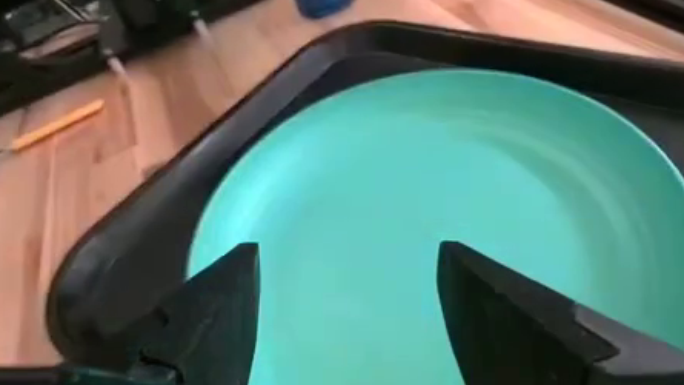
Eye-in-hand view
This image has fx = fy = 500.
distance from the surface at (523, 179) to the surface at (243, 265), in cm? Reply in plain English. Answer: The distance from the surface at (523, 179) to the surface at (243, 265) is 25.2 centimetres.
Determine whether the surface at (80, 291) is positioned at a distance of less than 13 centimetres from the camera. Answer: No
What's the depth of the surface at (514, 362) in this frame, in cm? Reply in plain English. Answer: Seen from the camera, the surface at (514, 362) lies at a depth of 7.7 centimetres.
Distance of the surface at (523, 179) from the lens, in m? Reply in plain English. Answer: The surface at (523, 179) has a depth from the camera of 0.307 metres.
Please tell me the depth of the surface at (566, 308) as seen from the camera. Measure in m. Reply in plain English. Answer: Seen from the camera, the surface at (566, 308) lies at a depth of 0.076 metres.
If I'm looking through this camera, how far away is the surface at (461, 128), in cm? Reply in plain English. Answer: The range from the camera to the surface at (461, 128) is 33.1 centimetres.
